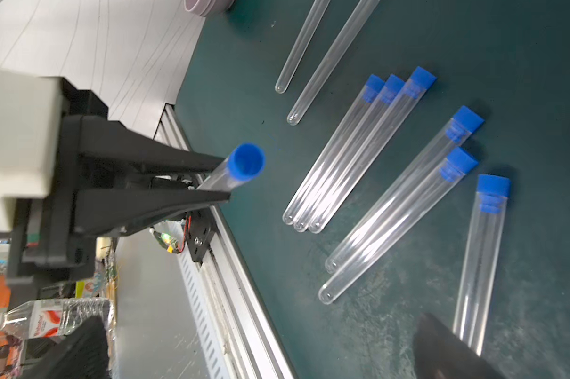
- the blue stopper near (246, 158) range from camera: 14.6 cm
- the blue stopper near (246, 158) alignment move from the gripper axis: left 0.5 cm, up 2.1 cm
